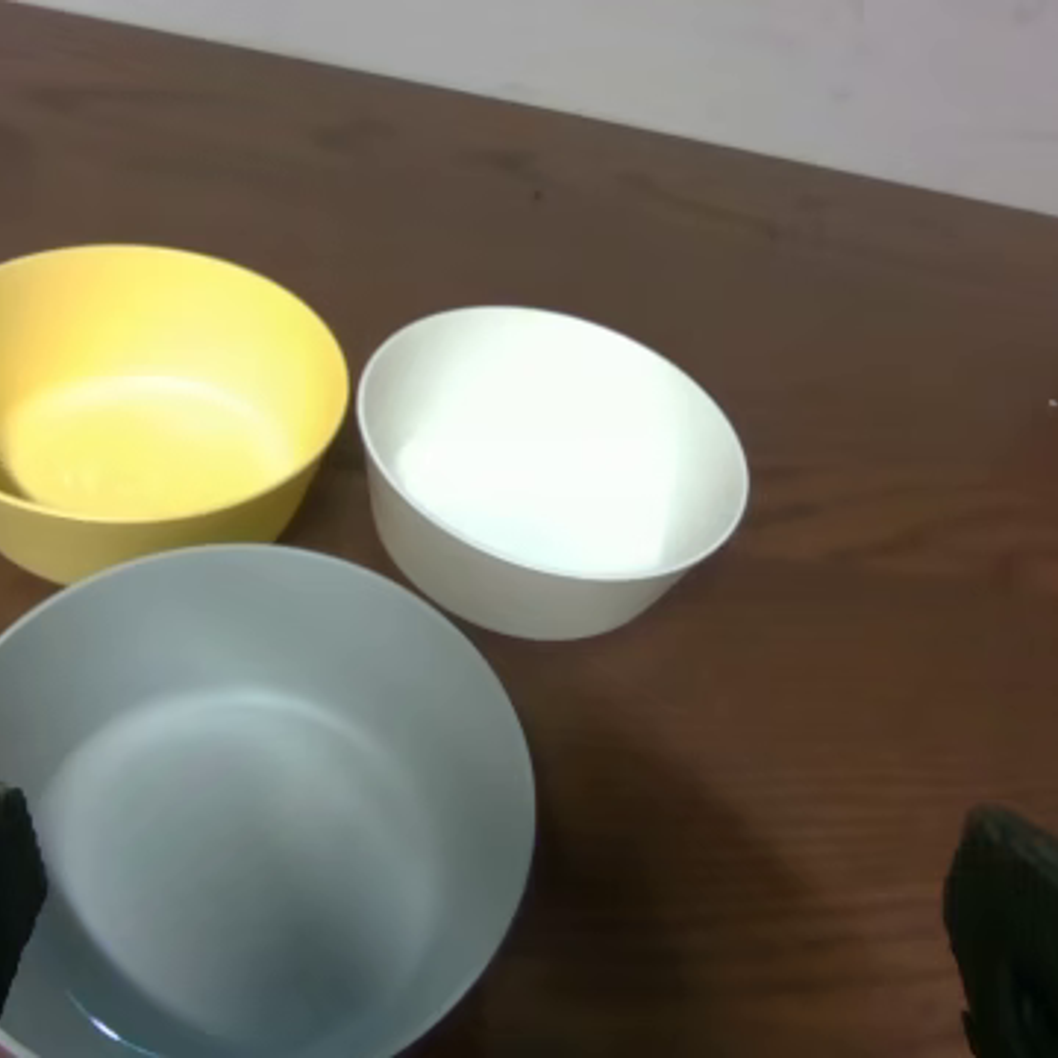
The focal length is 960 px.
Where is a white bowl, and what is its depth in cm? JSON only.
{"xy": [553, 465], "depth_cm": 33.8}
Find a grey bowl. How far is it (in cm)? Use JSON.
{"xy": [239, 794], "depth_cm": 23.3}
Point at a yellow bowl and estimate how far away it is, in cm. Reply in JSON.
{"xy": [121, 398], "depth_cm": 31.6}
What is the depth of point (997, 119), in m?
0.568
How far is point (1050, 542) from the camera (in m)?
0.372
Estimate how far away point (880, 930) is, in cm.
24.3
